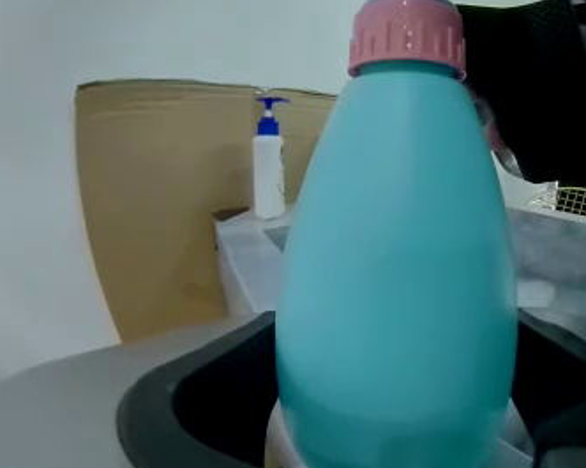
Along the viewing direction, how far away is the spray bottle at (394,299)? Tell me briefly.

Along the camera's viewing axis, the spray bottle at (394,299) is 59 mm out.

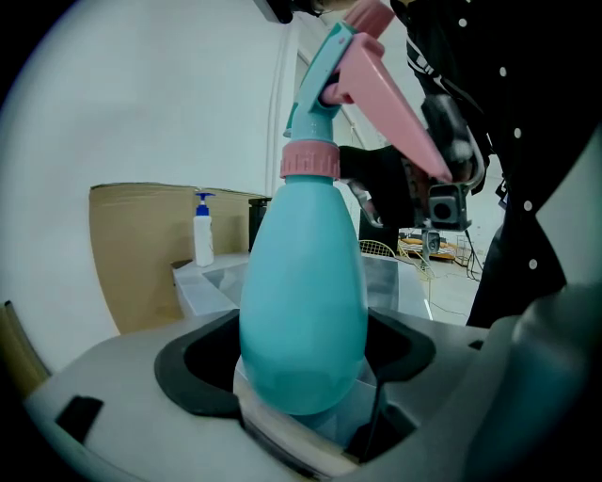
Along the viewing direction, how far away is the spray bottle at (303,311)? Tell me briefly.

Along the camera's viewing axis, the spray bottle at (303,311) is 61 mm out.

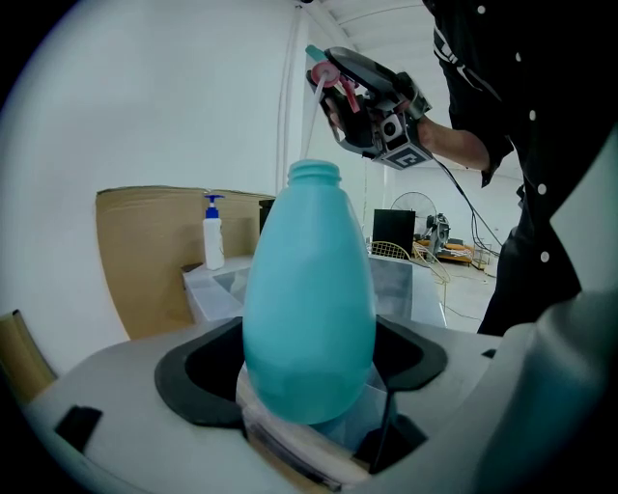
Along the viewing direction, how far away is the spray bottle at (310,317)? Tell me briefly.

Along the camera's viewing axis, the spray bottle at (310,317) is 62 mm out.

